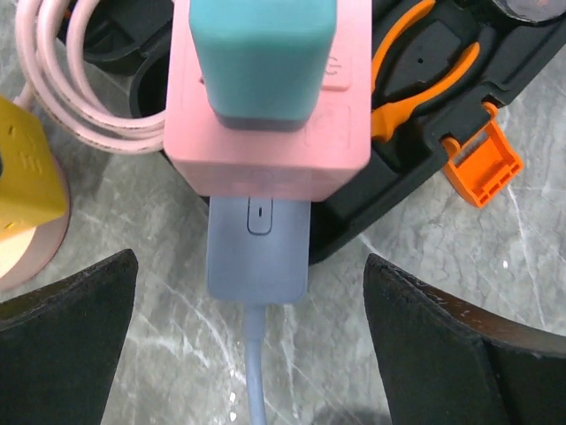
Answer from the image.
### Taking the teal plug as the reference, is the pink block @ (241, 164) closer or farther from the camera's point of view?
farther

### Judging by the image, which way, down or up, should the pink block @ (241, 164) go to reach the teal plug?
up

